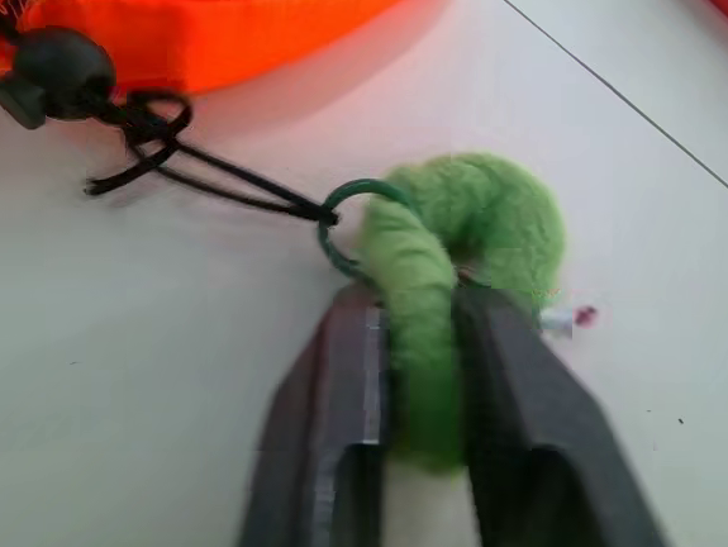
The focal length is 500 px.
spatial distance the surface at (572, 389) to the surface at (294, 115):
10.8 cm
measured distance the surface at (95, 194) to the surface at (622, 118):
19.7 cm
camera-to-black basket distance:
black basket not visible
